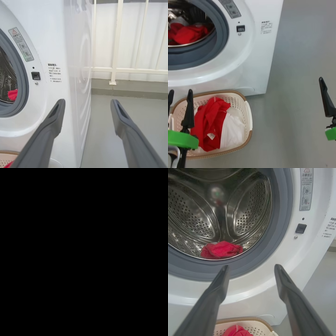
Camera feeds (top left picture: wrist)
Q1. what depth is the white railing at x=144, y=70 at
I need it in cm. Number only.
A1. 100.2

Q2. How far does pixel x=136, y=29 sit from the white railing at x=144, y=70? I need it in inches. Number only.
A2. 14.0

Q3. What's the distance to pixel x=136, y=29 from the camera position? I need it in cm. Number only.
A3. 94.5

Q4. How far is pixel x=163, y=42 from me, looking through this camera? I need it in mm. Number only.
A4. 918

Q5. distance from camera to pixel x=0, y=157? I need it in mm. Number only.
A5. 433

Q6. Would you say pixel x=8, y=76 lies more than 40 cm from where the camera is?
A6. yes

